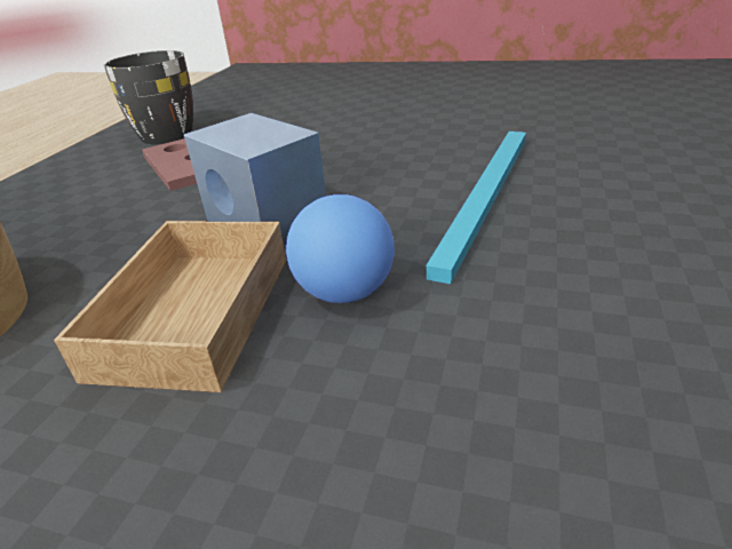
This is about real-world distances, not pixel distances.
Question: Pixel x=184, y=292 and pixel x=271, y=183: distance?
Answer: 96 millimetres

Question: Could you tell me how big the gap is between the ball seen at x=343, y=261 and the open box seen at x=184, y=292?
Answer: 18 millimetres

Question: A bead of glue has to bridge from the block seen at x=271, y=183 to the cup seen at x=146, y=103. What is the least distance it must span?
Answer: 200 millimetres

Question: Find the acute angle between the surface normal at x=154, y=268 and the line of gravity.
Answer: 90 deg

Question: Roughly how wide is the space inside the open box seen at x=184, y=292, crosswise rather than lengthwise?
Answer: 80 millimetres

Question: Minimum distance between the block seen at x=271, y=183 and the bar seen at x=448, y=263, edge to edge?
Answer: 101 millimetres

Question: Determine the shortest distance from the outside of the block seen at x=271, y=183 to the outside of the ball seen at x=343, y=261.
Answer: 49 millimetres

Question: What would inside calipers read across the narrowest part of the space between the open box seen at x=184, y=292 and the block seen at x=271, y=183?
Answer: 8 millimetres

